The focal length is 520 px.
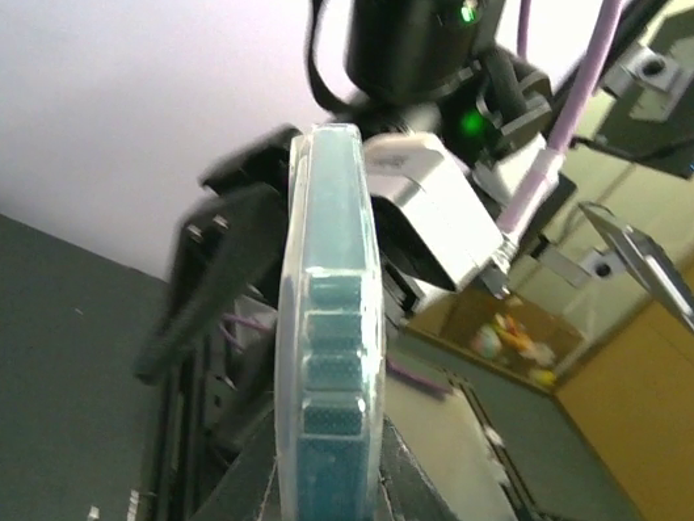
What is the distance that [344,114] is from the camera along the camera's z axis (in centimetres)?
25.7

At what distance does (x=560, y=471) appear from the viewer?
301.4cm

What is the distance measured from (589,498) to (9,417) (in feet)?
10.71

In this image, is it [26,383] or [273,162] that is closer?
[273,162]

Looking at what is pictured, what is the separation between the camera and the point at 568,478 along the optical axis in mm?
2993

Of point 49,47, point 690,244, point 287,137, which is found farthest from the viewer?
point 690,244

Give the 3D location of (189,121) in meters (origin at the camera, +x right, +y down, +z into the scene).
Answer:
(-0.199, -0.176, 0.639)

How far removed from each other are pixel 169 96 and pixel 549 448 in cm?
324.1

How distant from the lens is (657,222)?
3.20 m

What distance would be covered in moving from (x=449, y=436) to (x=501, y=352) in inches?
119.89

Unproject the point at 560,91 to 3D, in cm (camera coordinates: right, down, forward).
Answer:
(29.2, -23.2, 71.3)

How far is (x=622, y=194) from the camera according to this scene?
305.2cm

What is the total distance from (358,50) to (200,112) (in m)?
0.46

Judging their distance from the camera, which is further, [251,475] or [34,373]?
[34,373]

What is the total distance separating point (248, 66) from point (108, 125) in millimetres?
189

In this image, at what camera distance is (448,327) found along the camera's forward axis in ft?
11.55

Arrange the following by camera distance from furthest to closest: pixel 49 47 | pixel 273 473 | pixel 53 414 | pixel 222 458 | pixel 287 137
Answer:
pixel 49 47 → pixel 222 458 → pixel 53 414 → pixel 287 137 → pixel 273 473

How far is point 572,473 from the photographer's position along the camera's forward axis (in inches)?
121.86

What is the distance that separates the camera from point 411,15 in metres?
0.20

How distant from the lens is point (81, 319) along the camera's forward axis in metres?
0.53

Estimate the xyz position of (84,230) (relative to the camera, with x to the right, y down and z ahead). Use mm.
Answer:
(-360, -42, 686)

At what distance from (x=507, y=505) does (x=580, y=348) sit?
3.33 meters

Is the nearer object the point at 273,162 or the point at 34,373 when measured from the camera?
the point at 273,162
